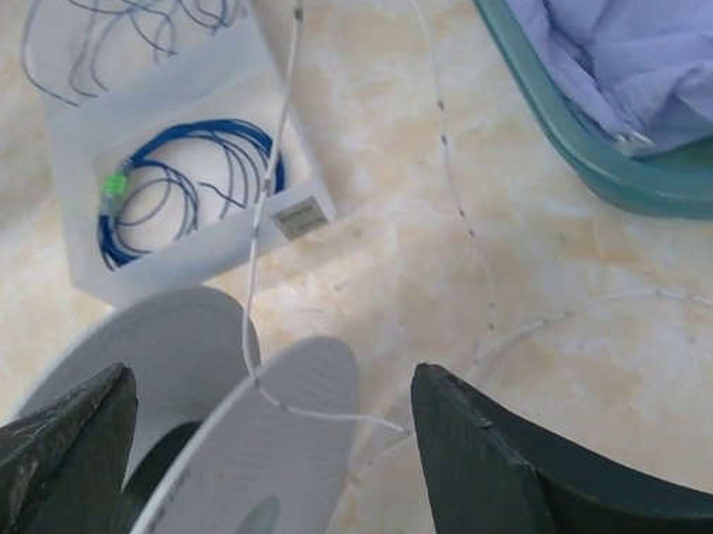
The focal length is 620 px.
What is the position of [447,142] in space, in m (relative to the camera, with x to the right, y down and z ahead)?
(0.059, -0.082, 0.418)

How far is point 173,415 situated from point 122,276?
136mm

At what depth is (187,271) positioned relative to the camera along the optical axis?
0.400 metres

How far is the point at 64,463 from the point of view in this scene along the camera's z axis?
0.307 feet

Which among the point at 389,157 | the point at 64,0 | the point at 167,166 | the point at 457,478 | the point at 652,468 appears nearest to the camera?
the point at 457,478

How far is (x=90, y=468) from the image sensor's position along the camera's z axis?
106 millimetres

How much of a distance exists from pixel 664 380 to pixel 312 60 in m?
0.320

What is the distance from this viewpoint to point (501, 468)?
0.092m

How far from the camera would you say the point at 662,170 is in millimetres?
290

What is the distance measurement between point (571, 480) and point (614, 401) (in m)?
0.282

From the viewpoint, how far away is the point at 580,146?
30.4cm

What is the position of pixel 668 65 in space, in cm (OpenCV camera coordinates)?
(15.6, -10.1, 32.8)

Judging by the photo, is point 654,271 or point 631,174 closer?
point 631,174

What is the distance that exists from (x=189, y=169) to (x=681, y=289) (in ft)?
1.081

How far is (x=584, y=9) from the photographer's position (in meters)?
0.362

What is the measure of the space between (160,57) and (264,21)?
9.2 cm

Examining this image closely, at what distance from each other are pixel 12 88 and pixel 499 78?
16.92 inches

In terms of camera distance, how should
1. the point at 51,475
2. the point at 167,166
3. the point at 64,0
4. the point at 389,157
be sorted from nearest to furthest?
the point at 51,475
the point at 389,157
the point at 167,166
the point at 64,0

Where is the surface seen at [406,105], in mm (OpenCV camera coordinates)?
(33, -112, 436)

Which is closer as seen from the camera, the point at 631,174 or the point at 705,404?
the point at 631,174

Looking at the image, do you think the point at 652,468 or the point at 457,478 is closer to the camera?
the point at 457,478

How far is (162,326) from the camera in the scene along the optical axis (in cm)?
25.9

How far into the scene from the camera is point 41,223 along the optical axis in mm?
475
